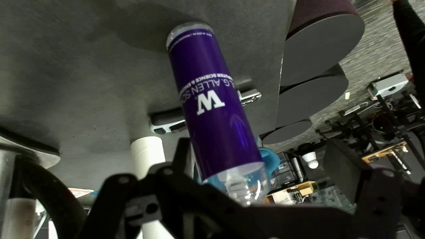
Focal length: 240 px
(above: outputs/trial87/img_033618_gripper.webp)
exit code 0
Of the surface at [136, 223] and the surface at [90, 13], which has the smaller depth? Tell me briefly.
Closer: the surface at [136, 223]

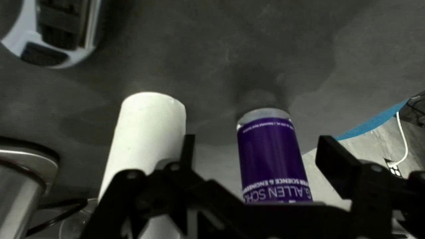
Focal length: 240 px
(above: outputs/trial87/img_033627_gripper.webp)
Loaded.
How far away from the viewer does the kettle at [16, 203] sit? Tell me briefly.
Roughly 24.0 cm from the viewpoint.

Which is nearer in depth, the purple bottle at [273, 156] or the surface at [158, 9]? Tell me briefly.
The surface at [158, 9] is in front.

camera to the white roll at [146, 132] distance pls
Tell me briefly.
Its depth is about 16.3 cm.

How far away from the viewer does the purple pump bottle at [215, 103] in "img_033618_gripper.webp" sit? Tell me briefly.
Estimated at 17.3 cm.

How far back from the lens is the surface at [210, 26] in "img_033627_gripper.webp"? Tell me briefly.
The surface at [210, 26] in "img_033627_gripper.webp" sits about 14.1 cm away.

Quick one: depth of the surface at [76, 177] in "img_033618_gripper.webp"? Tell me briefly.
I'd estimate 47.7 cm.

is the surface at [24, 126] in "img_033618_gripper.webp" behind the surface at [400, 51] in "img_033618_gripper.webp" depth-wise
No.

